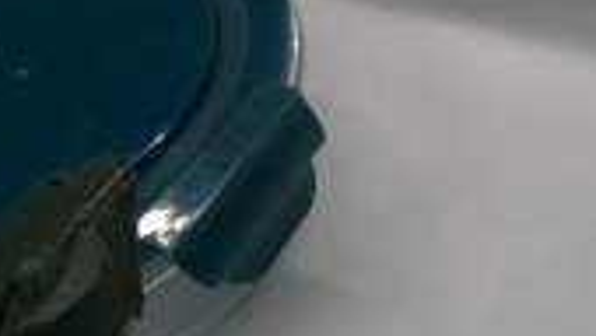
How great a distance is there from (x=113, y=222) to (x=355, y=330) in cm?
13.8

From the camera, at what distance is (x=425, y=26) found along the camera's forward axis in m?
0.281

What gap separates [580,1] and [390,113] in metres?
0.081

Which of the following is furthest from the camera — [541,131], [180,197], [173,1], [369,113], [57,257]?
[369,113]

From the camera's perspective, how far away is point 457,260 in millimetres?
221

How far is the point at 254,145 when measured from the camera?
0.574 ft

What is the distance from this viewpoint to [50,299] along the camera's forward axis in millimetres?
77

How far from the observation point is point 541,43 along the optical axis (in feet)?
0.856

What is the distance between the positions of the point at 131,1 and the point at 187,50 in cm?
3.2

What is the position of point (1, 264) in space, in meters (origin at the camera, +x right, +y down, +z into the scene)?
(-0.028, 0.009, 0.074)

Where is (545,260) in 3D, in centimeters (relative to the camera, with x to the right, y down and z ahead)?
(7.0, 2.6, 21.3)

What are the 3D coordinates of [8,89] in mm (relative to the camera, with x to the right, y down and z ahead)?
(-78, -22, 212)

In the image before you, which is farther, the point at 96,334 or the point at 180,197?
the point at 180,197

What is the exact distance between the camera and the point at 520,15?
0.271 meters

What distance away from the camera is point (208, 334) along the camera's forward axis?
0.755 feet

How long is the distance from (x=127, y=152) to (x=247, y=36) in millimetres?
43

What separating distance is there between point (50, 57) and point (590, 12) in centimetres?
18.0

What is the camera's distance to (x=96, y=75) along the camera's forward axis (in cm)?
20.4

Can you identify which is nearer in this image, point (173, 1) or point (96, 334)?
point (96, 334)

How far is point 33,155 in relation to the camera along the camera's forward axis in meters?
0.194

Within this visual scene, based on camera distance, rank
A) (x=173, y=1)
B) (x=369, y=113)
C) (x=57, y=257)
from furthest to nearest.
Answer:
(x=369, y=113), (x=173, y=1), (x=57, y=257)

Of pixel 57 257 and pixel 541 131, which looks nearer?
pixel 57 257
